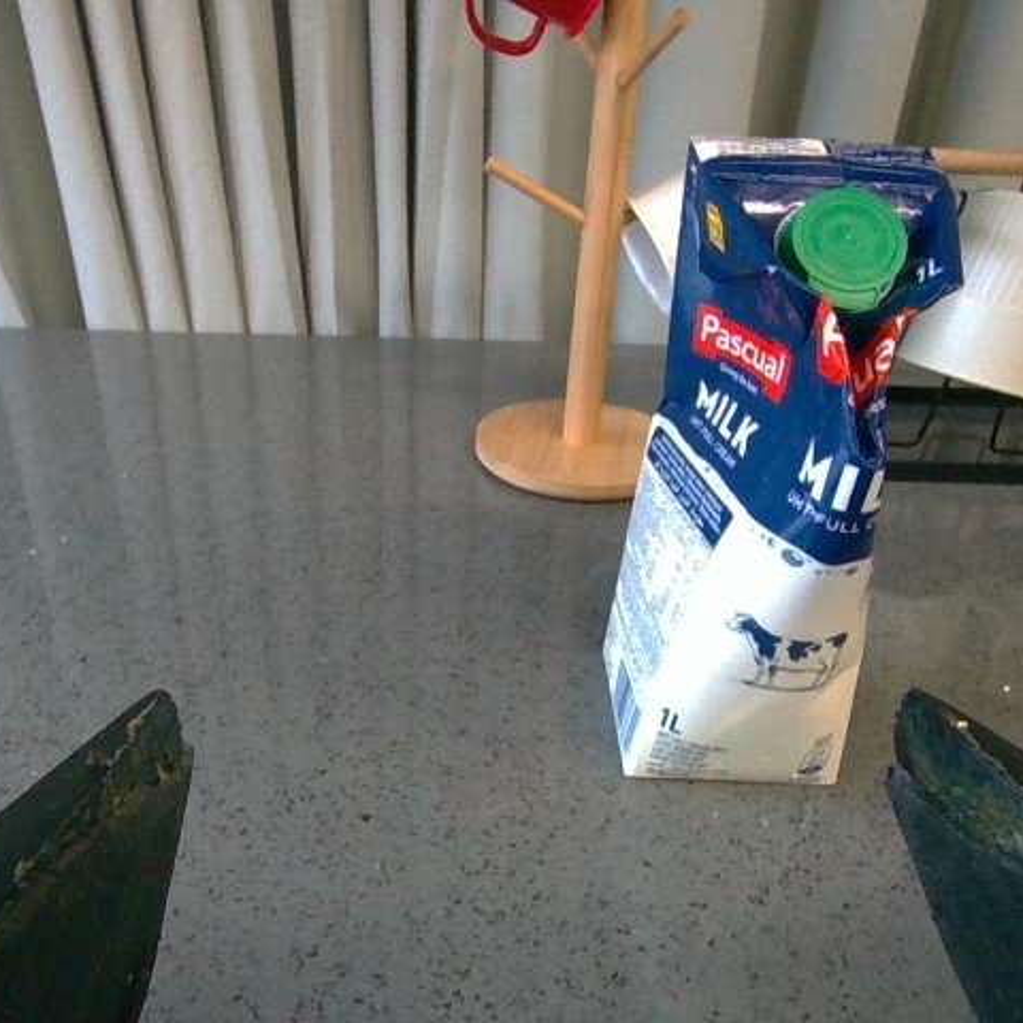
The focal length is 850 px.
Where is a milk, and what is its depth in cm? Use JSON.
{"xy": [757, 493], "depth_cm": 23.7}
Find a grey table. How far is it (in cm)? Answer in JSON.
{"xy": [190, 557], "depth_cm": 41.7}
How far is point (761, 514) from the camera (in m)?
0.235
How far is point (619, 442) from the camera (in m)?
0.521
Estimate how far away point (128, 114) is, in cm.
63.6
